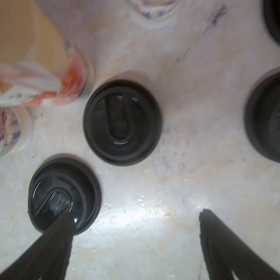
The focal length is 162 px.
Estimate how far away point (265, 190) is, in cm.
17.8
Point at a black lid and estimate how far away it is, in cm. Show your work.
Position in the image: (65, 196)
Edge pixels: (28, 192), (101, 197)
Apparent size = √((101 − 28)² + (197 − 192)²) = 73 px
Actual size ≈ 8.7 cm
Depth = focal length × actual size / apparent size = 162 × 8.7 / 73 = 19.3 cm
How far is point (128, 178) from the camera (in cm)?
19.2
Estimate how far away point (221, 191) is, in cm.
18.3
